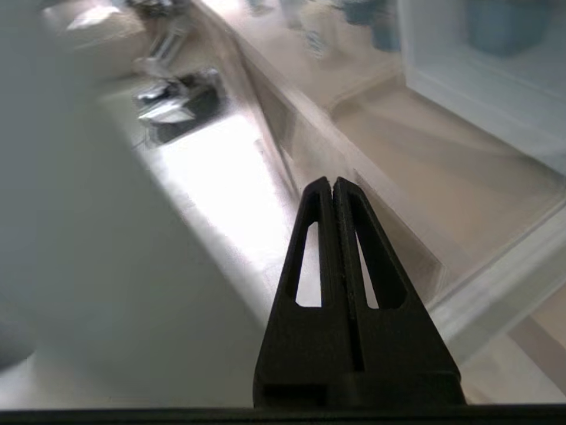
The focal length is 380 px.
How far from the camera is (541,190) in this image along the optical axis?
42.9cm

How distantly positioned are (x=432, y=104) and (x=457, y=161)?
13.0 cm

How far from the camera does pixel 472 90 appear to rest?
1.698 feet

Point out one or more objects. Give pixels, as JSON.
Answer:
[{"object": "door", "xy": [513, 277]}]

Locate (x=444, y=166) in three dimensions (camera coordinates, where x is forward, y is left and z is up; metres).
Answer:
(0.501, -0.216, 0.062)

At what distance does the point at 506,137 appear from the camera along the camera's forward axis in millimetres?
466

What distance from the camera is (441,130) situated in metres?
0.545

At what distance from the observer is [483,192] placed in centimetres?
45.2

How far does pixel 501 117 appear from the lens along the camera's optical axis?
1.552 ft

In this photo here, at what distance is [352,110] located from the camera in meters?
0.651

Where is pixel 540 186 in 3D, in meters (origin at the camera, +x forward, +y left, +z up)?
(0.430, -0.299, 0.031)

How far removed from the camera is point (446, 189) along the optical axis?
47.6cm
